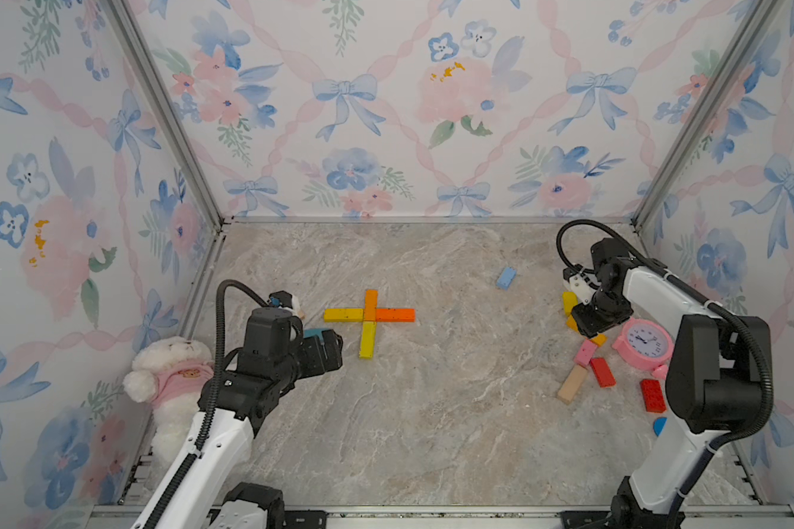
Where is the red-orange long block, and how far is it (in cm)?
(382, 314), 102.2 cm
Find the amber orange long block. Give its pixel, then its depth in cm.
(372, 303), 104.8 cm
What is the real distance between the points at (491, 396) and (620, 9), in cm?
79.9
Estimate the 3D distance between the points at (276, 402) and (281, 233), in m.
0.677
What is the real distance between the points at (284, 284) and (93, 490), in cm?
53.5
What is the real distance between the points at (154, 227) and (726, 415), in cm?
106.3
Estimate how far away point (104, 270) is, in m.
0.797
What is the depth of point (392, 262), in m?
1.137
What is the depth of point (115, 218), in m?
0.844
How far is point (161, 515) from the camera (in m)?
0.435
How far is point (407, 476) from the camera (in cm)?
81.9
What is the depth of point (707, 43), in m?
0.892
